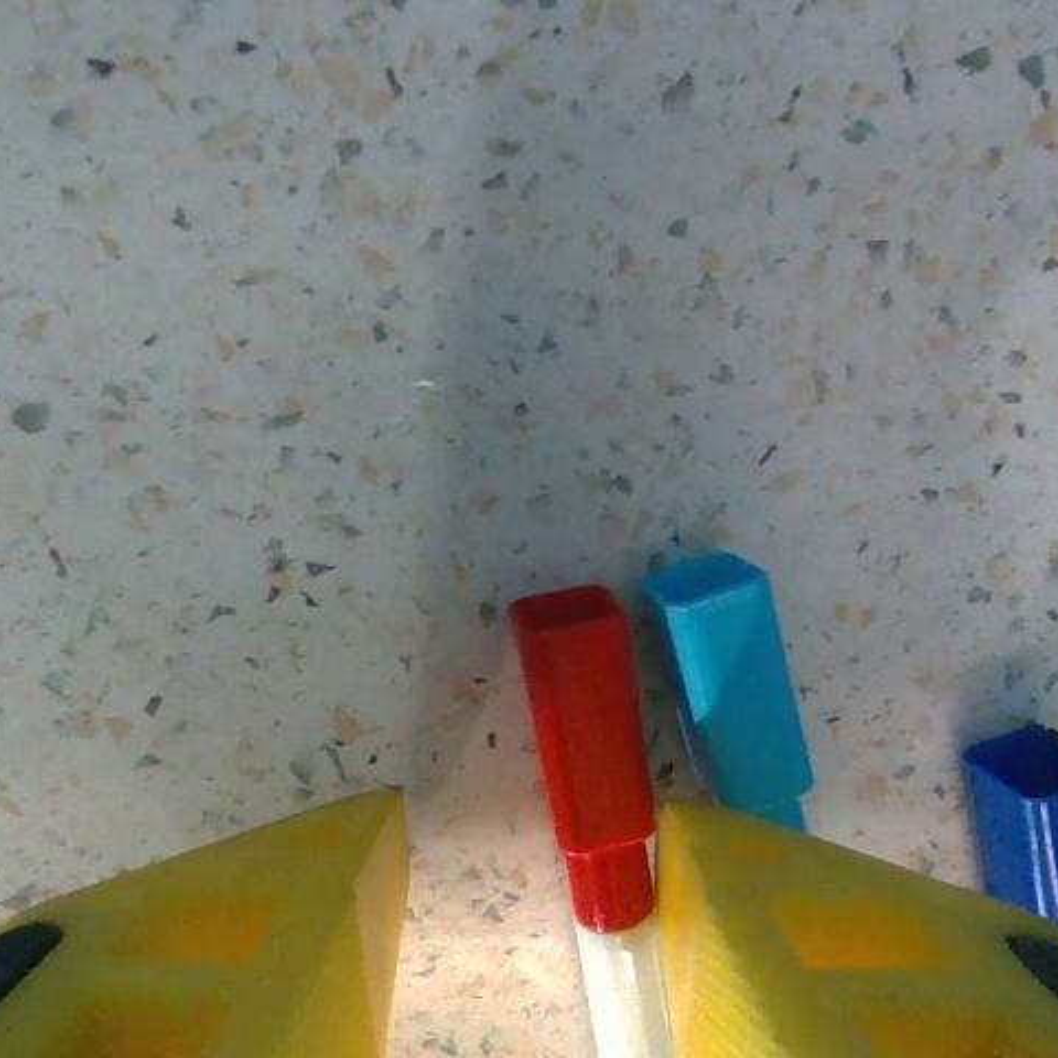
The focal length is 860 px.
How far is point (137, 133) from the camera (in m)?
0.080
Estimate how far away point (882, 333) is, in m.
0.092
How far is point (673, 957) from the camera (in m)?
0.083
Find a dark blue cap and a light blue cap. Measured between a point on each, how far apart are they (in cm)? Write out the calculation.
Dark blue cap: at (1052, 832), depth ≈ 9.1 cm
Light blue cap: at (728, 673), depth ≈ 8.4 cm
Offset in the image plane ≈ 4.1 cm
Depth offset = 9.1 − 8.4 = 0.7 cm
Distance = √(offset in the image plane² + depth offset²) = √(4.1² + 0.7²) = 4.2 cm
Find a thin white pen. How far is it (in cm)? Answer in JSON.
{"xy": [618, 992], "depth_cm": 9.7}
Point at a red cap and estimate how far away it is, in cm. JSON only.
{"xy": [580, 719], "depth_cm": 8.4}
